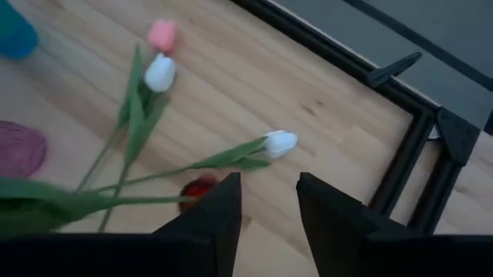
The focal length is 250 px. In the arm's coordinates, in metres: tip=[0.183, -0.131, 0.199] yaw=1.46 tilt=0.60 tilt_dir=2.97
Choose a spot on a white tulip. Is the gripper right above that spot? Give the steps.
White tulip: at (159, 74)
Going straight down, the gripper lands at: (251, 194)
Gap right in the picture ≈ -0.115 m
Gap up in the picture ≈ 0.145 m
Picture right, in the arm's axes = (cos(yaw), sin(yaw)) = (cos(1.46), sin(1.46)) = (0.111, 0.994)
Picture up, in the arm's axes = (-sin(yaw), cos(yaw)) = (-0.994, 0.111)
Move = gap right × picture right + gap up × picture up = -0.115 × (0.111, 0.994) + 0.145 × (-0.994, 0.111) = (-0.157, -0.098) m
Goal = tip + move = (0.183, -0.131) + (-0.157, -0.098) = (0.026, -0.229) m
Length of the move = √((-0.157)² + (-0.098)²) = 0.185 m
Lined up (within 0.02 m)? 0.185 ≥ 0.02, so no
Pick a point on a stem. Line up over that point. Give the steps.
Stem: at (115, 135)
Going straight down, the gripper lands at: (251, 194)
Gap right in the picture ≈ -0.173 m
Gap up in the picture ≈ 0.074 m
Picture right, in the arm's axes = (cos(yaw), sin(yaw)) = (cos(1.46), sin(1.46)) = (0.111, 0.994)
Picture up, in the arm's axes = (-sin(yaw), cos(yaw)) = (-0.994, 0.111)
Move = gap right × picture right + gap up × picture up = -0.173 × (0.111, 0.994) + 0.074 × (-0.994, 0.111) = (-0.093, -0.164) m
Goal = tip + move = (0.183, -0.131) + (-0.093, -0.164) = (0.090, -0.295) m
Length of the move = √((-0.093)² + (-0.164)²) = 0.189 m
Lined up to begin with (within 0.02 m)? 0.189 ≥ 0.02, so no
